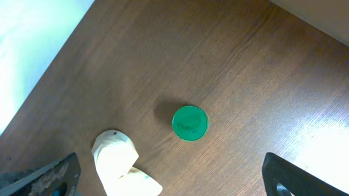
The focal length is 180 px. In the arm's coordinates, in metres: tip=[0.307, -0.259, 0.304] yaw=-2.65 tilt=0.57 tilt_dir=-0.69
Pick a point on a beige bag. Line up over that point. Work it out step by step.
Beige bag: pixel (117, 163)
Where the gripper would land: (204, 128)
Gap right in the image ≈ -0.191 m
Gap up in the image ≈ -0.083 m
Image right, in the arm's axes = (cos(yaw), sin(yaw)) = (cos(-2.65), sin(-2.65)) = (-0.882, -0.472)
Image up, in the arm's axes = (-sin(yaw), cos(yaw)) = (0.472, -0.882)
Move = gap right × image right + gap up × image up = -0.191 × (-0.882, -0.472) + (-0.083) × (0.472, -0.882) = (0.129, 0.163) m
New position = tip + move = (0.307, -0.259) + (0.129, 0.163) = (0.436, -0.096) m
Length of the move = √(0.129² + 0.163²) = 0.208 m
Lined up before the move (within 0.02 m)? 0.208 ≥ 0.02, so no
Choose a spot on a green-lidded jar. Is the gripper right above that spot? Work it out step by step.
Green-lidded jar: pixel (190, 122)
Where the gripper would land: (204, 128)
Gap right in the image ≈ -0.025 m
Gap up in the image ≈ 0.011 m
Image right, in the arm's axes = (cos(yaw), sin(yaw)) = (cos(-2.65), sin(-2.65)) = (-0.882, -0.472)
Image up, in the arm's axes = (-sin(yaw), cos(yaw)) = (0.472, -0.882)
Move = gap right × image right + gap up × image up = -0.025 × (-0.882, -0.472) + 0.011 × (0.472, -0.882) = (0.027, 0.002) m
New position = tip + move = (0.307, -0.259) + (0.027, 0.002) = (0.334, -0.257) m
Length of the move = √(0.027² + 0.002²) = 0.027 m
Lined up (within 0.02 m)? 0.027 ≥ 0.02, so no
